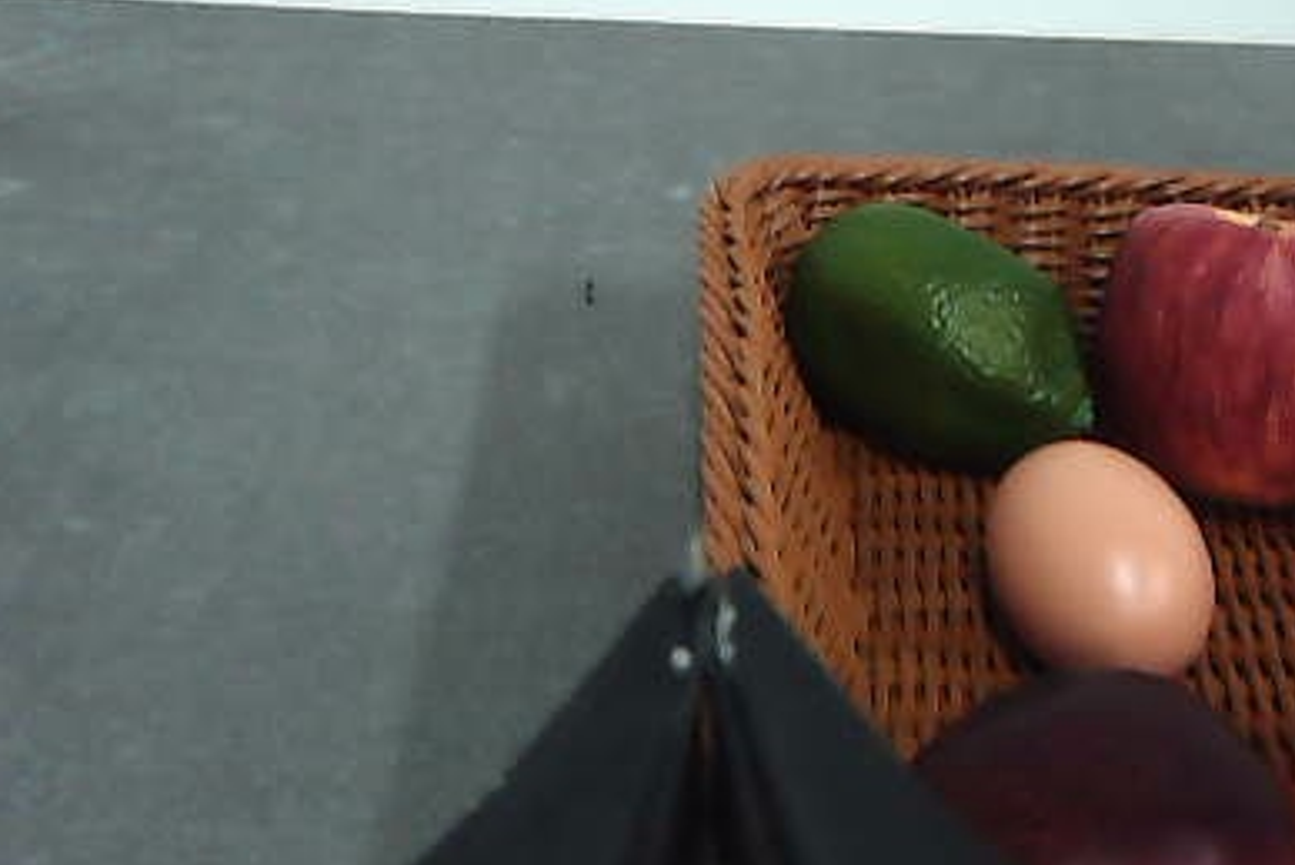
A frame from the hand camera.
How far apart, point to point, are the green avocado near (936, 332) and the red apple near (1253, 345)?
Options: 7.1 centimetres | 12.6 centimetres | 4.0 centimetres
7.1 centimetres
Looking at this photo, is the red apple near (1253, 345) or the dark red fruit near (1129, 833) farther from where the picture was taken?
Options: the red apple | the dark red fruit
the red apple
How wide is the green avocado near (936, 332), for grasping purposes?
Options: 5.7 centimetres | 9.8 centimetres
5.7 centimetres
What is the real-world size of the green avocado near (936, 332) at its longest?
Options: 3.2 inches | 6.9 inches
3.2 inches
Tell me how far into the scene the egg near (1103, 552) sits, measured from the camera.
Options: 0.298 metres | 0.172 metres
0.298 metres
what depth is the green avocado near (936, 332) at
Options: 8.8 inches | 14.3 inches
14.3 inches
